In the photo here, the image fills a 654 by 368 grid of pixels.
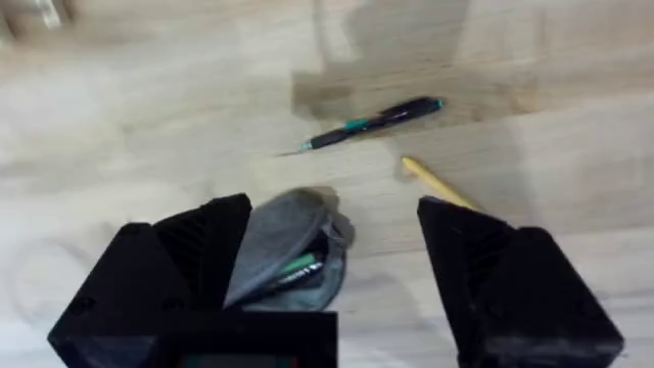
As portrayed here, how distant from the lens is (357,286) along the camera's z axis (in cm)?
44.4

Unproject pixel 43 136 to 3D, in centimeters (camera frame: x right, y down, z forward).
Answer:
(-31.9, -4.7, 41.3)

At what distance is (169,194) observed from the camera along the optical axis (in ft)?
1.391

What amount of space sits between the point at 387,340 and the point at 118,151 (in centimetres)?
39.0

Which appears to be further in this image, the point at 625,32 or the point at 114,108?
the point at 114,108

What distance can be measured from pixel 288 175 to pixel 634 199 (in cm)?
34.1

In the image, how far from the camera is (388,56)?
336 mm

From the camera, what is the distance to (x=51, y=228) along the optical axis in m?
0.466

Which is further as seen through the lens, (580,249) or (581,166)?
(580,249)

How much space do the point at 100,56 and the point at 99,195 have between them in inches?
6.38

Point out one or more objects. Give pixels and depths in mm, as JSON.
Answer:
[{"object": "yellow pen", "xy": [434, 182], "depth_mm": 368}, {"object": "black pen", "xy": [373, 122], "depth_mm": 352}, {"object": "bag", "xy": [287, 240], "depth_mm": 362}]

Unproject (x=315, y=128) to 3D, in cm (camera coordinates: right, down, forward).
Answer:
(-1.6, -5.0, 37.1)

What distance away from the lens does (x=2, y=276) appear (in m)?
0.511

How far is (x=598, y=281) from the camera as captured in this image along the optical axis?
40.2 cm

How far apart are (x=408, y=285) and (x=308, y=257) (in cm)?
12.8

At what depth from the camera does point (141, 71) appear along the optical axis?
0.370 metres

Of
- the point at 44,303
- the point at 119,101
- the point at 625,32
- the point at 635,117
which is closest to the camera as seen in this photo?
the point at 625,32

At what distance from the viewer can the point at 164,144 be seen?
0.399m
